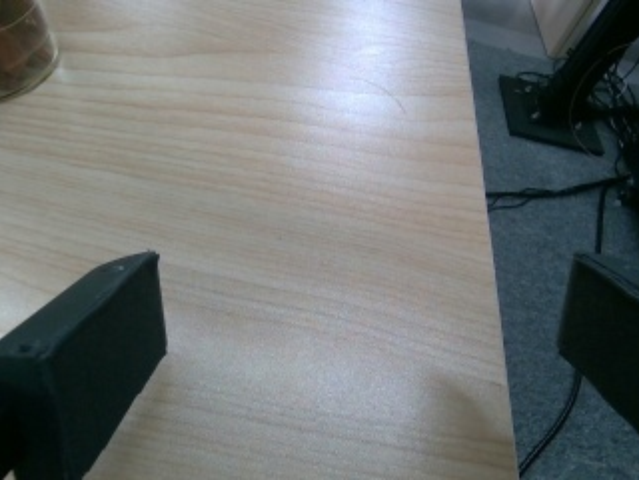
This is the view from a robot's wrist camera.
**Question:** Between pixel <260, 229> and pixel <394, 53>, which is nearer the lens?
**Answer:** pixel <260, 229>

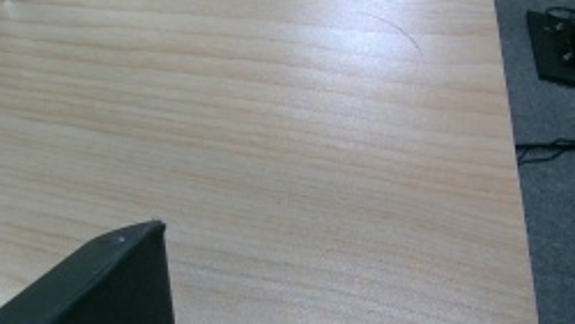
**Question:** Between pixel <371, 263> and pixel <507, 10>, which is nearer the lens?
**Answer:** pixel <371, 263>

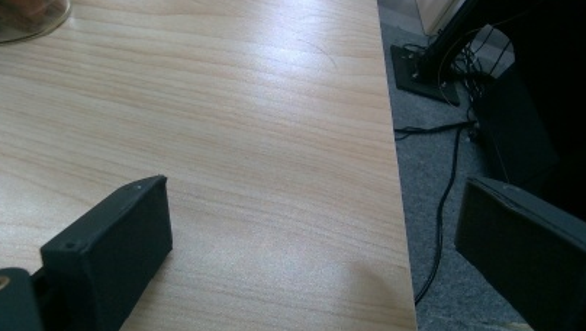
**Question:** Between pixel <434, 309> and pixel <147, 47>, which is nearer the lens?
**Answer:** pixel <147, 47>

